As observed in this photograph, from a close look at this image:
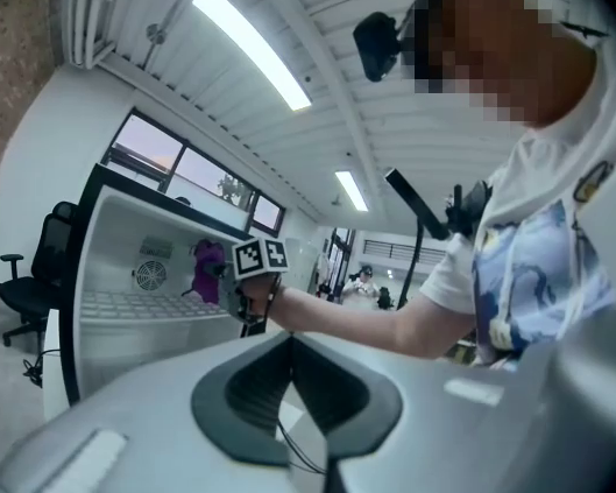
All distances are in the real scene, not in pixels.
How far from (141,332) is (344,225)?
4099mm

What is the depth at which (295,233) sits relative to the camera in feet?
12.74

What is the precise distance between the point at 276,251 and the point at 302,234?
377.4 centimetres

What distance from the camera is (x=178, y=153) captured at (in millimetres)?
1848

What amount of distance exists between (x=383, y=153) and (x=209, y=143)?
7.574ft

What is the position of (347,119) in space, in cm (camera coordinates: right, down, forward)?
(37.6, -112.4, 136.7)

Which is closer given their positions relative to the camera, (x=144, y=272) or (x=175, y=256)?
(x=144, y=272)

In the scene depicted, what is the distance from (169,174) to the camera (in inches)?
70.91

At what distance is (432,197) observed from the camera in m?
2.41

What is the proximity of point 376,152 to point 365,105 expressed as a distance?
660 mm

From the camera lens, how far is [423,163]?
6.040ft

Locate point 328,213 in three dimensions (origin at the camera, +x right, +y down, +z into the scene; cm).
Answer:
(52.7, -81.2, 434.4)

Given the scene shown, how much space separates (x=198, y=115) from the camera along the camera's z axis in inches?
65.44

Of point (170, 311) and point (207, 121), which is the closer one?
point (170, 311)

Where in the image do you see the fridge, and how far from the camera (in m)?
[135,293], 0.278 m

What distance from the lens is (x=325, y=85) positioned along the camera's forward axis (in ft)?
4.03

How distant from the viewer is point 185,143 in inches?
74.59

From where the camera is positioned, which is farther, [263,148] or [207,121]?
[263,148]
